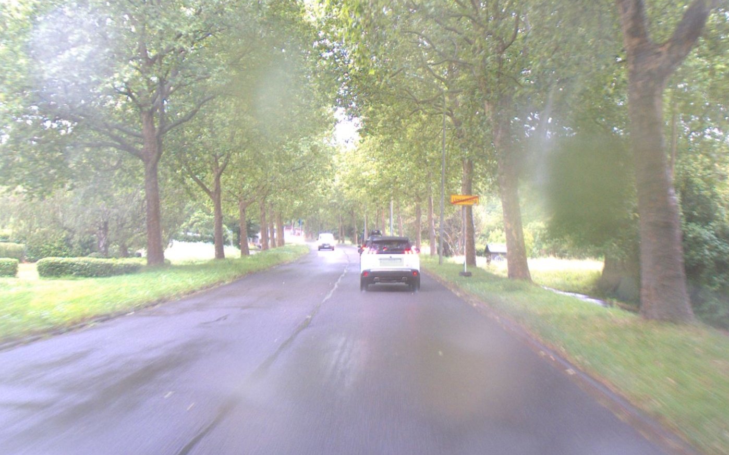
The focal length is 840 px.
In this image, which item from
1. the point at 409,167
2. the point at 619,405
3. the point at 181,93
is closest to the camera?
the point at 619,405

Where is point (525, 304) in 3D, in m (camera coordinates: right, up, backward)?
(3.27, -1.49, -16.89)

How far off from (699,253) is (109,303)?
710 inches

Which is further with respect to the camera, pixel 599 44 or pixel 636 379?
pixel 599 44

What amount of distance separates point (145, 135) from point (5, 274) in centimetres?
1876

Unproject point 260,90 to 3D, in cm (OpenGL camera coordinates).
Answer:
(-458, 576, -3764)

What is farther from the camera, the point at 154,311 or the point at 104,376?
the point at 154,311

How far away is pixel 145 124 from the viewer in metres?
35.9

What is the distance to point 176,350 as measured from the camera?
11569mm

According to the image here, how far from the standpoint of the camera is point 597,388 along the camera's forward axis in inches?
343

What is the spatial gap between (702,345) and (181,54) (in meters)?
27.5

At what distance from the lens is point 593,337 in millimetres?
11614

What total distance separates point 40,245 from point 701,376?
5893 cm

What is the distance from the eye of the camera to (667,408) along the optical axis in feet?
23.1

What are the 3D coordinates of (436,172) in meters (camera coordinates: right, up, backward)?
(4.37, 3.22, -51.19)

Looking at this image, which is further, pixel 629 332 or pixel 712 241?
pixel 712 241

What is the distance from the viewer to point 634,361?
933 centimetres

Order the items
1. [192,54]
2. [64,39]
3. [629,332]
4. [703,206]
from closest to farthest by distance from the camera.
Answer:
[629,332]
[703,206]
[64,39]
[192,54]

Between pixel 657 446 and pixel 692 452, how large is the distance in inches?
10.5

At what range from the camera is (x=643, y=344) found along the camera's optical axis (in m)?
10.7

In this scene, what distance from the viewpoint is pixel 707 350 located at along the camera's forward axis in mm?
10371

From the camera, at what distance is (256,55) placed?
97.8 ft

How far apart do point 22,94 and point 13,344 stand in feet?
54.2
